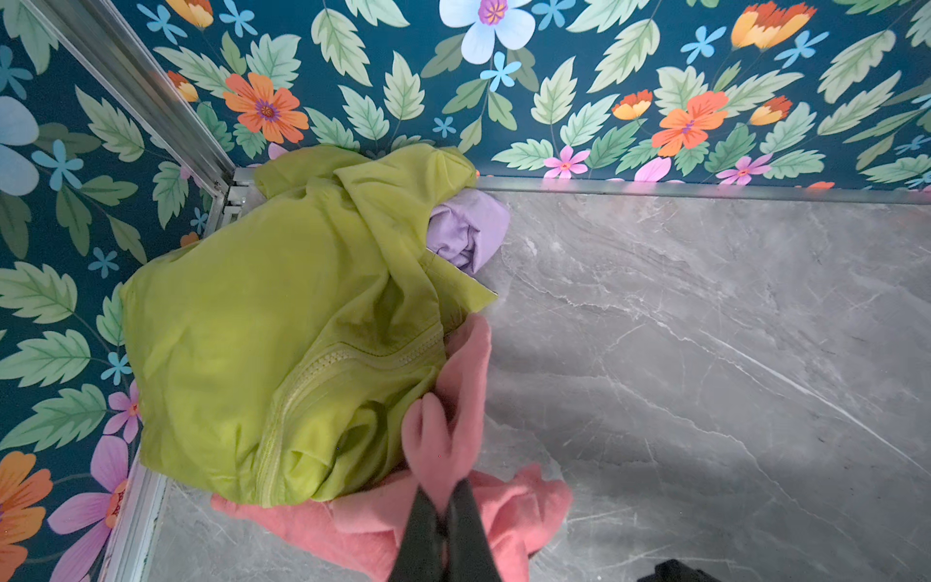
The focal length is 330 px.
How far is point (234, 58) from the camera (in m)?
0.325
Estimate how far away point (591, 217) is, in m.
0.423
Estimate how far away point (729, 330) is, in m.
0.377
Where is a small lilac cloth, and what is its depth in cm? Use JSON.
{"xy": [470, 221], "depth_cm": 32.2}
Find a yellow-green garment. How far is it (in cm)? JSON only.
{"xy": [286, 324], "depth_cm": 23.4}
